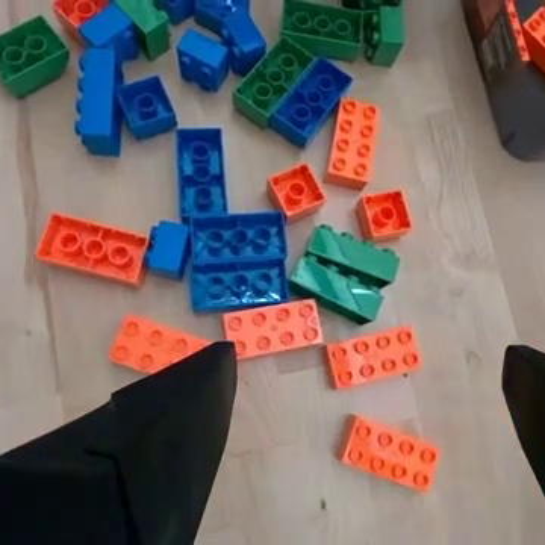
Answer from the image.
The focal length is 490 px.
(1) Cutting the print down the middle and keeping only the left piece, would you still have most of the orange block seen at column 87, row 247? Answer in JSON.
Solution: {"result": "yes"}
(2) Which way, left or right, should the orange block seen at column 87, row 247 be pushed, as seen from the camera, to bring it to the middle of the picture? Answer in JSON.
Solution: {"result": "right"}
